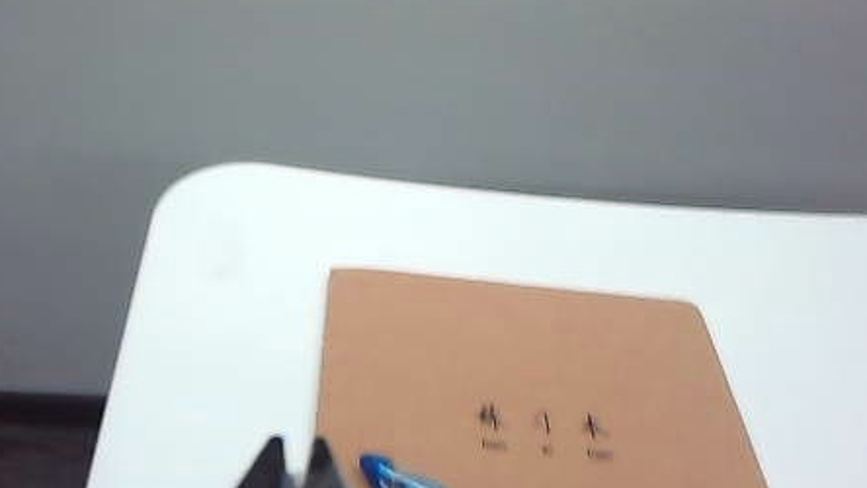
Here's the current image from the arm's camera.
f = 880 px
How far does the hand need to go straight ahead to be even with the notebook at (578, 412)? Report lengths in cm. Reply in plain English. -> Looks like 20.0 cm.
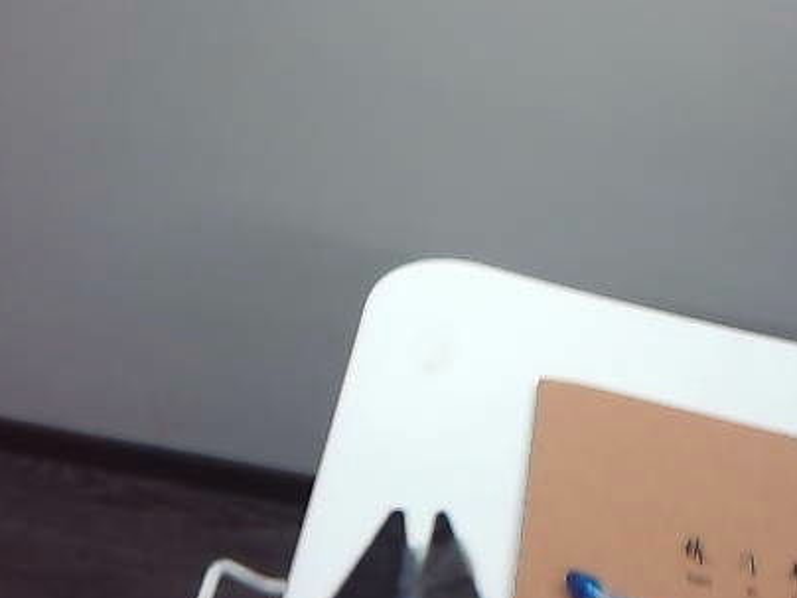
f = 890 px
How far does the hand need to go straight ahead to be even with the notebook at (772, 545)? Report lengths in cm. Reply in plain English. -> Looks like 19.0 cm.
